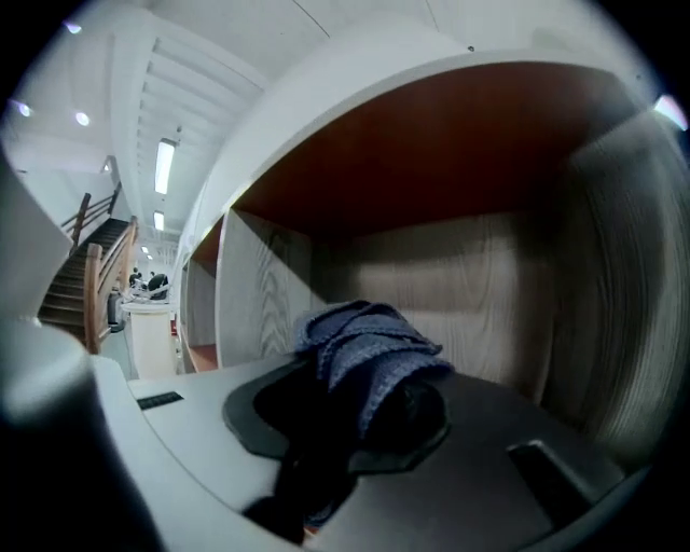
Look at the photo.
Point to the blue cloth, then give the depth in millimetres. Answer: 367,346, 82 mm
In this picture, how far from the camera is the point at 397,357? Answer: 76 mm
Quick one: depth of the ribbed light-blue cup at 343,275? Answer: not in this picture
